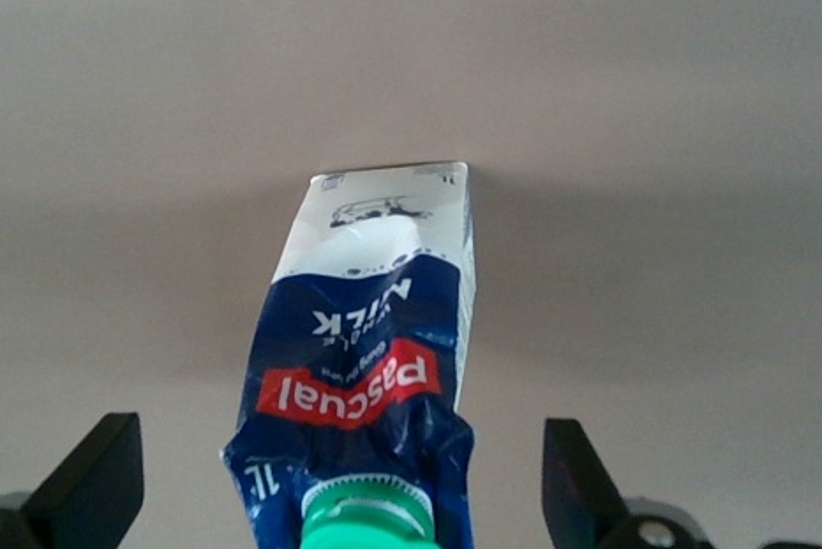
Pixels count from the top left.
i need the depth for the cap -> 0.147 metres
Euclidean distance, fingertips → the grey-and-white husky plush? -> No grey-and-white husky plush in view
